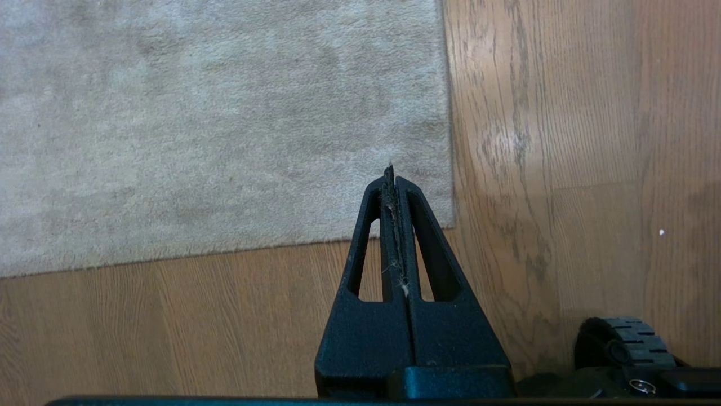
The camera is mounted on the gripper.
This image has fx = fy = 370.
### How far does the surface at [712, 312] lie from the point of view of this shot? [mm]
558 mm

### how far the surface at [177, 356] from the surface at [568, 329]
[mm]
650 mm

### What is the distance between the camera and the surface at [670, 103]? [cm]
53.1 cm

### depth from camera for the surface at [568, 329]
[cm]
57.1 cm

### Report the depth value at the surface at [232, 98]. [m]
0.550 m

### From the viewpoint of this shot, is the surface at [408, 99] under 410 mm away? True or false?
false

